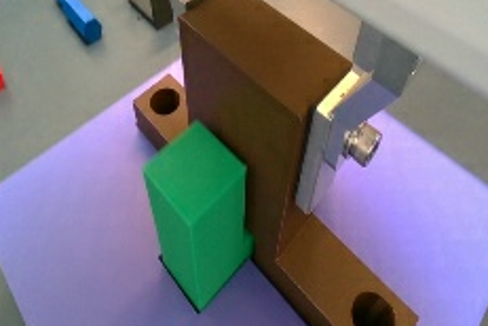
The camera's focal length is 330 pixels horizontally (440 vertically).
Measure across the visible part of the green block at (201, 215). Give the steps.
Actual size ≈ 3.8 cm
Opposite edges: (157, 225), (244, 206)
Size in pixels = √((244 - 157)² + (225 - 206)²) = 89 px
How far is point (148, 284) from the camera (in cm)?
16.8
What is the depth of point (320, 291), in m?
0.15
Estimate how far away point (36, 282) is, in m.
0.17
